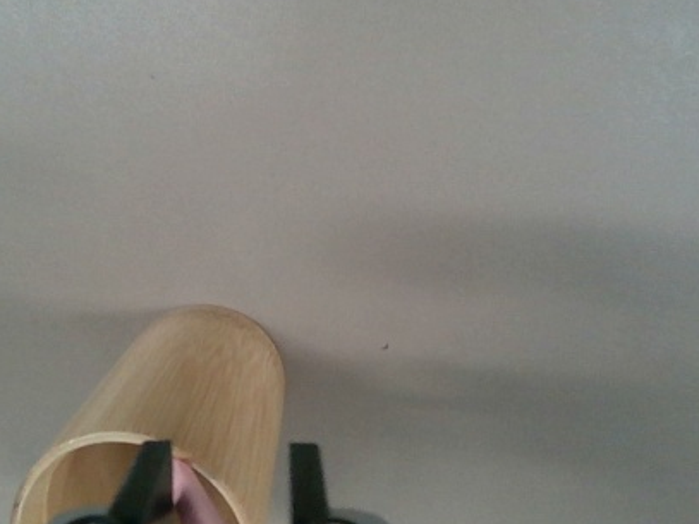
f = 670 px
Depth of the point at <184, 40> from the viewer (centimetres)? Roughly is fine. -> 28 cm.
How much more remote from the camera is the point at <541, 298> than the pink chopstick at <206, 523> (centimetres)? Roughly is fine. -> 14 cm.
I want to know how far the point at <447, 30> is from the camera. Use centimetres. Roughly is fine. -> 29 cm.
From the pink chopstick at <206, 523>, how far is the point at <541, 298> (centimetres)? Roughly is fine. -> 20 cm.
